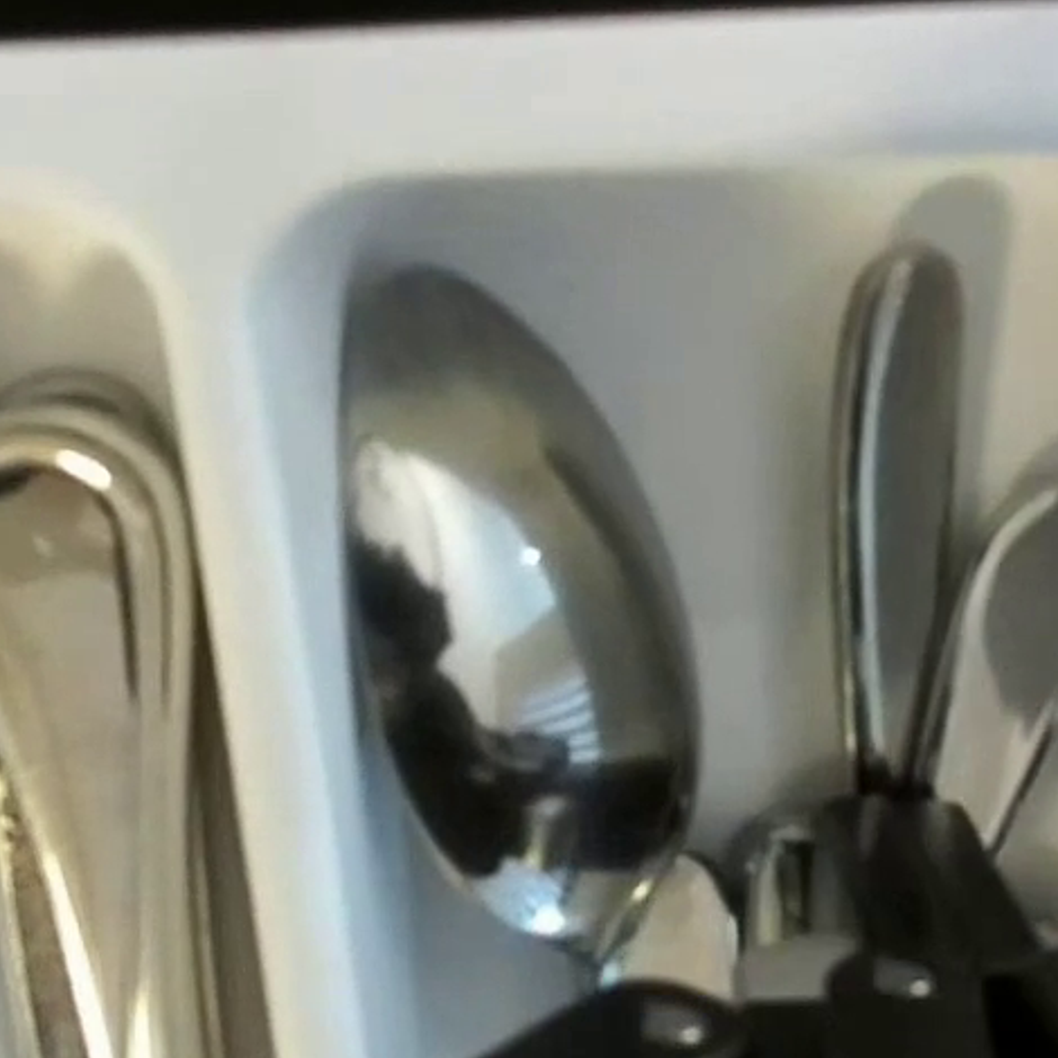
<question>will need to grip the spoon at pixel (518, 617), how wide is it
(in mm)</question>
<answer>Roughly 31mm.</answer>
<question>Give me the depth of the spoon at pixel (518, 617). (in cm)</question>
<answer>Roughly 15.4cm.</answer>
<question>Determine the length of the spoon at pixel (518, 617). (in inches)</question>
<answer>Roughly 2.7in.</answer>
